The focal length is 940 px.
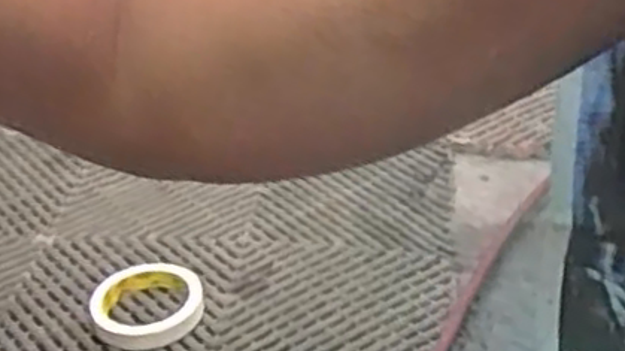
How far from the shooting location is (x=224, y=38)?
0.880ft

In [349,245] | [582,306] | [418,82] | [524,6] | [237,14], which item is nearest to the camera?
[524,6]

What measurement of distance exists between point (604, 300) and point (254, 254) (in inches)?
19.79

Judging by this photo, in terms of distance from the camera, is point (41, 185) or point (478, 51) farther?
point (41, 185)

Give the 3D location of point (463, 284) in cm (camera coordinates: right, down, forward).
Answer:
(14.0, 10.1, 87.4)

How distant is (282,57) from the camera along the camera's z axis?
25.4cm

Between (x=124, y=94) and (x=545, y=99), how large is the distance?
0.87m

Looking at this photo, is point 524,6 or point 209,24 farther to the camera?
point 209,24

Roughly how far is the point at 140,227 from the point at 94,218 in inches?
2.09

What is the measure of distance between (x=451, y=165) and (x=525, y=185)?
0.08 metres

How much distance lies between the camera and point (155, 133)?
0.979 ft

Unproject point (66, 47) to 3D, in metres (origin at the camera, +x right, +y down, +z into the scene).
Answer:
(-0.073, -0.038, 0.284)

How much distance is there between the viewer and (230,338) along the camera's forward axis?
2.599 ft

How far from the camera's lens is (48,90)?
294 millimetres

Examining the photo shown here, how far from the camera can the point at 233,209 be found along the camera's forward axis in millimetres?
948

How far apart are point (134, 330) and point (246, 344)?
0.303 feet

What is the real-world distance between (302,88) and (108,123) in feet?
0.25

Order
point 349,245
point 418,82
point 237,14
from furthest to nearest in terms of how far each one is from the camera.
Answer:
point 349,245
point 237,14
point 418,82

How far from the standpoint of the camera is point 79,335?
0.80 metres

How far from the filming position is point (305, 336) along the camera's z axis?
795 mm

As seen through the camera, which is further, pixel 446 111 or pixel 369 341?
pixel 369 341

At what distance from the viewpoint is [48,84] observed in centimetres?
29.2

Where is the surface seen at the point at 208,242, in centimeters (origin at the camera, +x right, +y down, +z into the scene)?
(-9.9, 6.4, 89.9)
